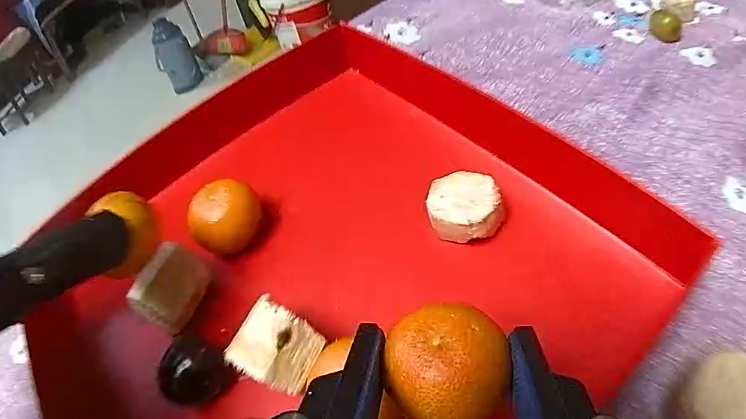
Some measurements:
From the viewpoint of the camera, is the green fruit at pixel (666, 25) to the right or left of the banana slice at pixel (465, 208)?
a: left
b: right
b
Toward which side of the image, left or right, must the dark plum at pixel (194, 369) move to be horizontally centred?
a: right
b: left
a
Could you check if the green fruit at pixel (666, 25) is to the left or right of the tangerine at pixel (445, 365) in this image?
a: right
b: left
a
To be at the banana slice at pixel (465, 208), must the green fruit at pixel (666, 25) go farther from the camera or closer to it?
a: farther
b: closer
b
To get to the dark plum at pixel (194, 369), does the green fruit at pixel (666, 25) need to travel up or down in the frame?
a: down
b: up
a
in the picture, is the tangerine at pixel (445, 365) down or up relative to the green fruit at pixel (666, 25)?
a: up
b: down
b
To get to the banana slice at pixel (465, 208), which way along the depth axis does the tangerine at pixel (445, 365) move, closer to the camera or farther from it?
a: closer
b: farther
b
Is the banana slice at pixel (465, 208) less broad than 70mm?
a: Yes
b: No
a
